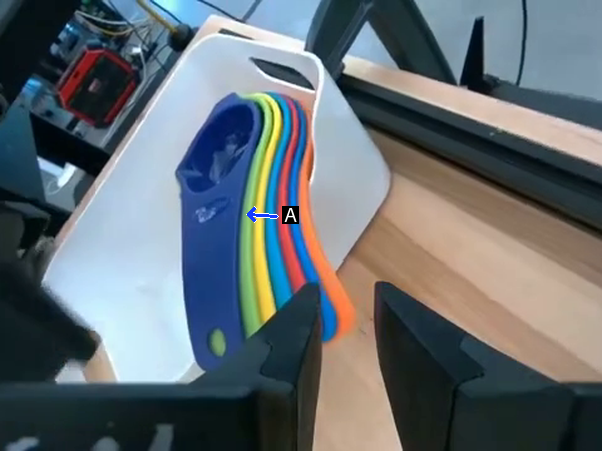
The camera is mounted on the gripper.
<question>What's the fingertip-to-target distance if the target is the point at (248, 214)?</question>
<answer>approx 6.6 centimeters</answer>
